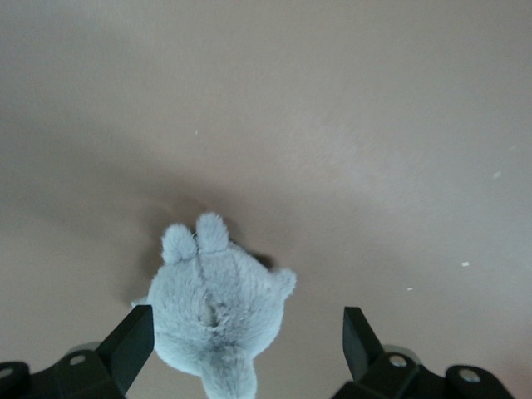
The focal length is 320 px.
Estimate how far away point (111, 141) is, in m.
0.212
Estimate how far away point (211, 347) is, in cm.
18.4
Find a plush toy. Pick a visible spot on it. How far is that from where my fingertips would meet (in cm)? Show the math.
Where the fingertips would meet: at (248, 324), depth ≈ 16.4 cm
Plush toy: at (217, 301), depth ≈ 18.7 cm
Ahead = object depth - fingertip depth = 18.7 - 16.4 = 2.3 cm
Right of the fingertips ≈ -1.9 cm
Down from the fingertips ≈ -0.5 cm
Total distance = √(ahead² + right² + down²) = √(2.3² + (-1.9)² + (-0.5)²) = 3.0 cm
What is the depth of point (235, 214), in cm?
24.2
